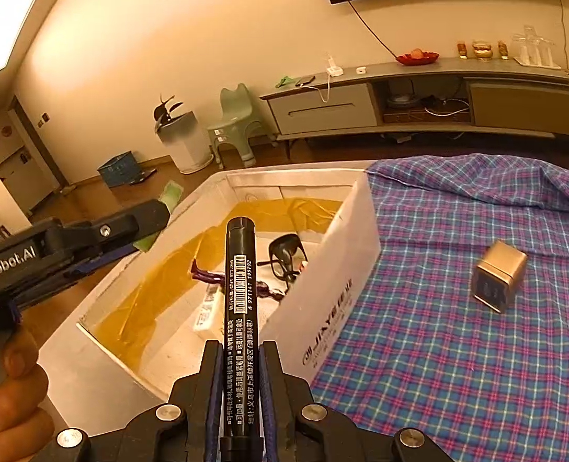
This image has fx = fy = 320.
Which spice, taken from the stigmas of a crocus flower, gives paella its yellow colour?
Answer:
Saffron
Find the depth of the gold box @ (497, 276).
Answer:
0.3 m.
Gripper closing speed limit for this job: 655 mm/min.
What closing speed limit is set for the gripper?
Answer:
The gripper's closing speed limit is 655 mm/min.
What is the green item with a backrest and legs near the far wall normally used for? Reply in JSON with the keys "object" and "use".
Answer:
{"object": "chair", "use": "sitting on"}
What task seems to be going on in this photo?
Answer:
Small objects seem to be being moved into or out of an open white box using grippers.
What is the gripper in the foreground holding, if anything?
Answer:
It is holding a black, pen-shaped marker with white printing and a barcode.
Can you estimate how far the gold box @ (497, 276) is from the black marker @ (239, 310)?
Answer:
0.3 m.
